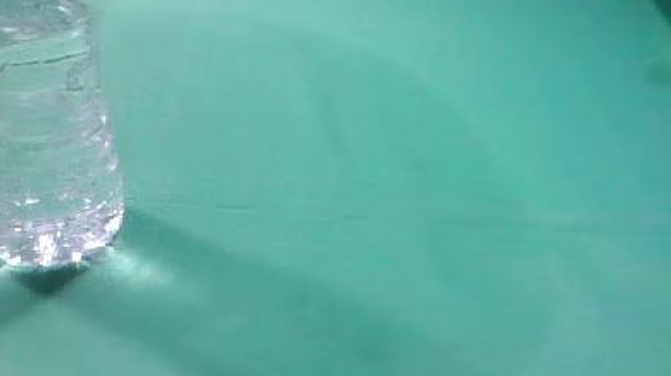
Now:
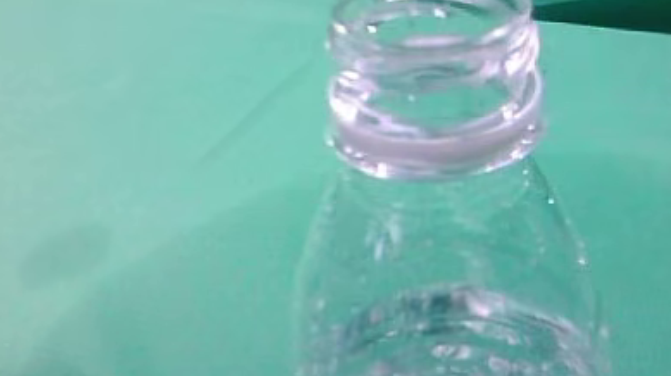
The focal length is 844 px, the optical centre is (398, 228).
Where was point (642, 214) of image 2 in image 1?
[181, 39]
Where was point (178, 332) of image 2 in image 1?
out of view
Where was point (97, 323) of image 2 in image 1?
out of view
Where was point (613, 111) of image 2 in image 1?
out of view
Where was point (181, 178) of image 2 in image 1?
out of view
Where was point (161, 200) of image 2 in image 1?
out of view
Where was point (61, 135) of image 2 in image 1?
out of view
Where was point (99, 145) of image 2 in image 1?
out of view
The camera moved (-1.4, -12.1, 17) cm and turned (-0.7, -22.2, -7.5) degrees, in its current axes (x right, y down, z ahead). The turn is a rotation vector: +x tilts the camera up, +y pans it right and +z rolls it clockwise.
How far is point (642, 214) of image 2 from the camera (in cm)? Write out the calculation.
Match in image 1: (181, 39)
Lens distortion: small
Corrected for the turn = (181, 39) rotated by (0.7, 22.2, 7.5) degrees = (539, 26)
Disparity in y = 26 - 214 = -188 px
Pixels from centre = 26 - 228 = -202 px
Depth = (focal length * move down - pixels from centre * move ahead) / disparity = (844 * (-12.1) - (-202) * 17) / (-188) = (-10212.4 - (-3434)) / (-188) = -6778.4 / (-188) = 36.1 cm
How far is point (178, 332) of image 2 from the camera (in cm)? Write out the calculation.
Match in image 1: out of view, so can't triangulate
Depth by eye ~ 32.9 cm
